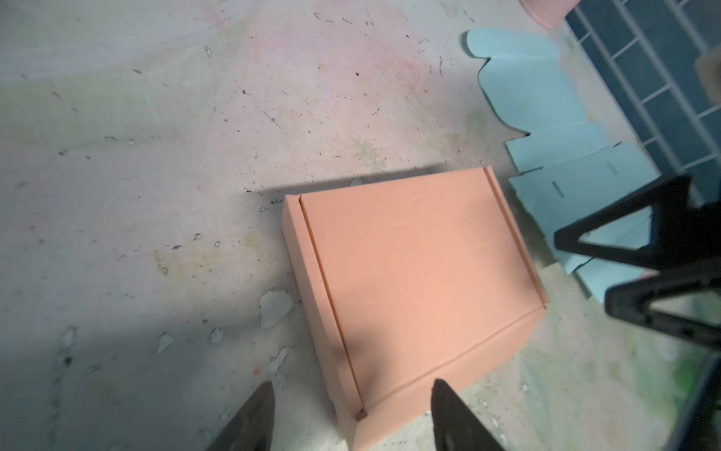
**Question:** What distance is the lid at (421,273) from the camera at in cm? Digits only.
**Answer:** 14

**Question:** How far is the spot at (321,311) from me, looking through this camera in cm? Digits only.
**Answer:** 12

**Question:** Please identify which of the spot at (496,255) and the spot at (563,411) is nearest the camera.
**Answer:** spot at (496,255)

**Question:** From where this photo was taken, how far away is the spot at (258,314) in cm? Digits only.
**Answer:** 15

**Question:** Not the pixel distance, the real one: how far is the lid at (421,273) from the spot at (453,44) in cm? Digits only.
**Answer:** 30

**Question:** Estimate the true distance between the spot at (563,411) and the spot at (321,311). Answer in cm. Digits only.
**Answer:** 23

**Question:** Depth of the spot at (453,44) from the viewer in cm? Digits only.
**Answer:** 30

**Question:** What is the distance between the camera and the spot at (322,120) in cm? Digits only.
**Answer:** 20

